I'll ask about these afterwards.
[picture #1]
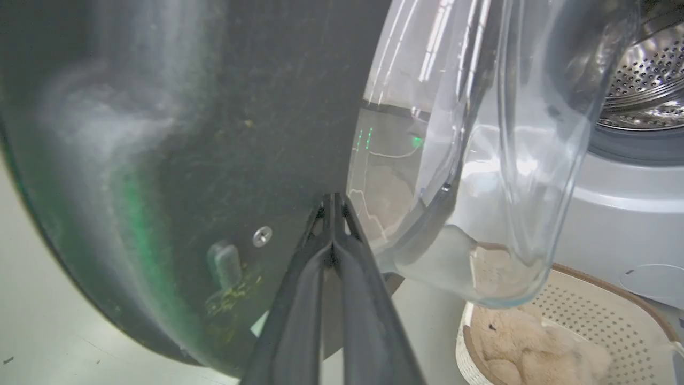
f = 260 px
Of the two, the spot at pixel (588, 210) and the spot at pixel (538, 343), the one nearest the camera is the spot at pixel (538, 343).
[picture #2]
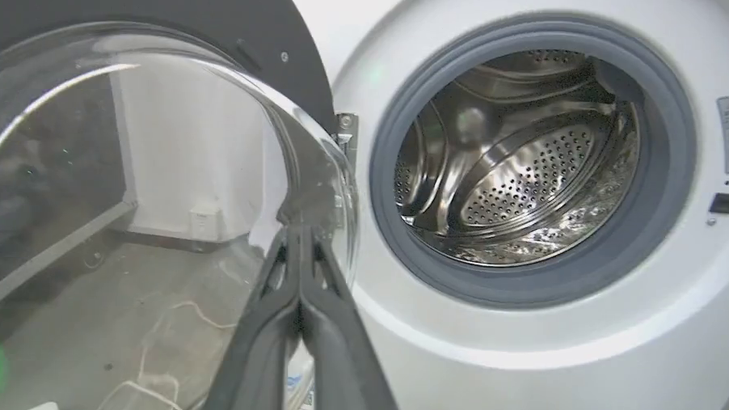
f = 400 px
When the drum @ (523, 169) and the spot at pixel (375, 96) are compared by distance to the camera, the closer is the spot at pixel (375, 96).
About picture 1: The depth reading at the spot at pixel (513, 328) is 41.4 centimeters.
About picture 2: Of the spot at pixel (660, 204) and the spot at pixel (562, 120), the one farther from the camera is the spot at pixel (562, 120).
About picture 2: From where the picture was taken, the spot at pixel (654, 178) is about 46.1 centimeters away.
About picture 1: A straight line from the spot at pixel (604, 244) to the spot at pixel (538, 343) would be 25.3 centimeters long.
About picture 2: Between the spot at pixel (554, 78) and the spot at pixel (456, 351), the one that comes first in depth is the spot at pixel (456, 351).
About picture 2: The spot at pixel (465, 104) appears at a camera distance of 79.1 centimeters.
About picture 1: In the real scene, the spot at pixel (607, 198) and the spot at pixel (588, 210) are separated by 3.6 centimeters, point to point.
